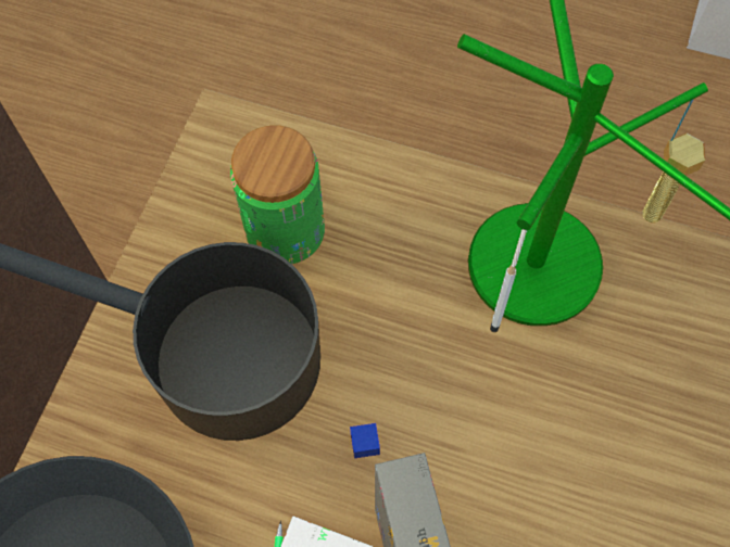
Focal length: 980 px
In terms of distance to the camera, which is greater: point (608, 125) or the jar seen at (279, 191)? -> Farther: the jar seen at (279, 191)
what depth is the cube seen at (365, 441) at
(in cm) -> The cube seen at (365, 441) sits about 91.8cm away.
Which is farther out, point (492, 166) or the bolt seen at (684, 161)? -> The more distant is point (492, 166).
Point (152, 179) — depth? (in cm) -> Around 215.2cm.
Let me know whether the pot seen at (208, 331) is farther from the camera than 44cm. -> Yes
